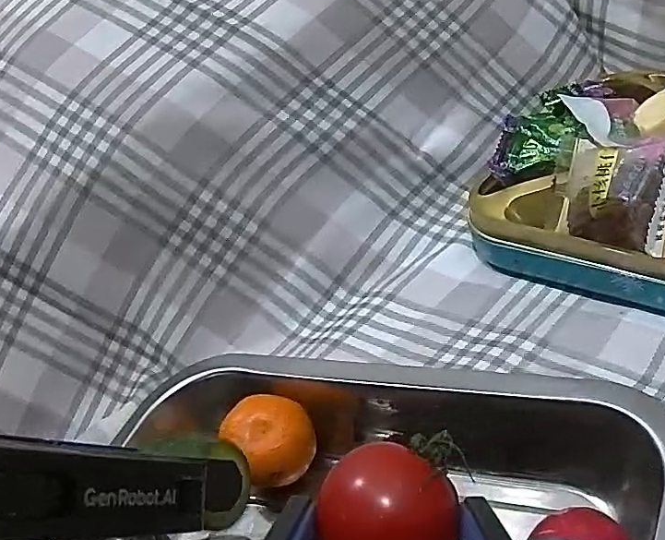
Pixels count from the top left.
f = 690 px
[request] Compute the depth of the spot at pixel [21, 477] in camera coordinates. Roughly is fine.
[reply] 14 cm.
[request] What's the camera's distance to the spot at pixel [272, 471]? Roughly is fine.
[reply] 28 cm.
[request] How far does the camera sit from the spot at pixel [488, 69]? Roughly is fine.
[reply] 45 cm.
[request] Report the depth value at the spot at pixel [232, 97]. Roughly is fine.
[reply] 39 cm.
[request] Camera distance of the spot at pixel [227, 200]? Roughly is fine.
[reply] 40 cm.
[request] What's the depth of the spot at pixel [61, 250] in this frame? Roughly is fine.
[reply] 37 cm.
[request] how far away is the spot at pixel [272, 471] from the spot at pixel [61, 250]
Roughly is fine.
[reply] 19 cm.
